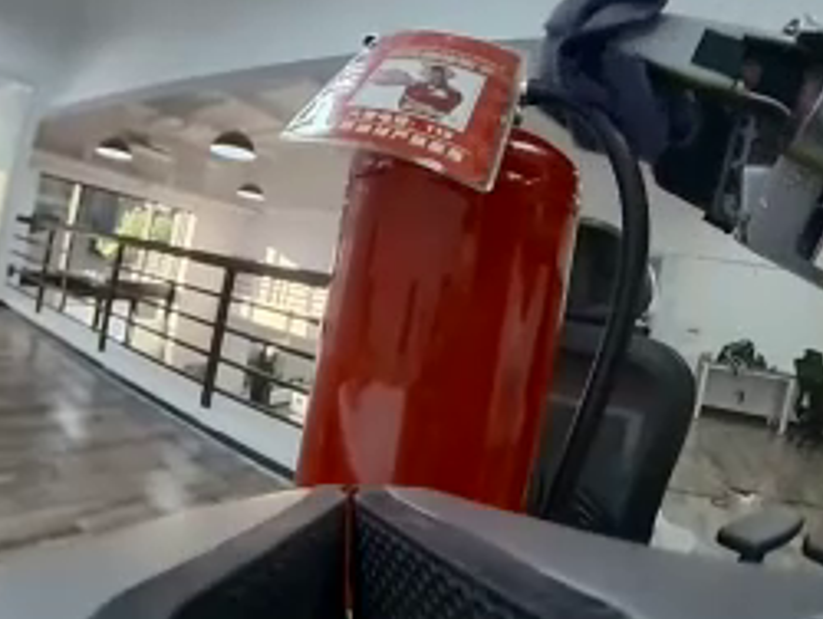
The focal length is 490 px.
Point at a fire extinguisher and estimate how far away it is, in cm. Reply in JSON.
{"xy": [442, 330], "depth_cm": 22.0}
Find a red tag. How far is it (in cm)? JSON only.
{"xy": [426, 97], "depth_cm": 23.8}
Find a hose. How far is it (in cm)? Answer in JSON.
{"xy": [630, 278], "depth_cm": 22.7}
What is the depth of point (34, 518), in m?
1.447
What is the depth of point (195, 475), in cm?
212.6
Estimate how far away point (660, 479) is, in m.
0.593
